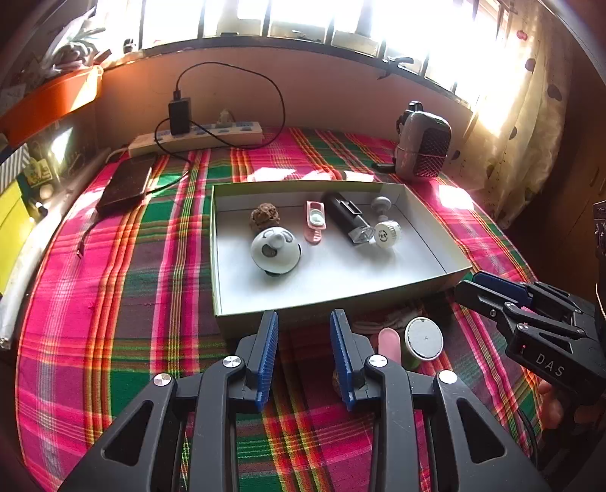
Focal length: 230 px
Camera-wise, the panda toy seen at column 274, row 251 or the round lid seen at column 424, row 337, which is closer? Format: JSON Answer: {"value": "round lid"}
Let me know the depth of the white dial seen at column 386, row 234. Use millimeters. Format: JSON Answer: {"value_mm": 226}
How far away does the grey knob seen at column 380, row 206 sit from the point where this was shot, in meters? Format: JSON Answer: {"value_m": 0.265}
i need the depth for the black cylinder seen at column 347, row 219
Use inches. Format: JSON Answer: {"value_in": 9.2}
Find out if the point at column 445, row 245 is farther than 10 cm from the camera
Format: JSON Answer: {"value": true}
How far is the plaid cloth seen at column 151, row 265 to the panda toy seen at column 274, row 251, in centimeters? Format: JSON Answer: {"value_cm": 11.6}
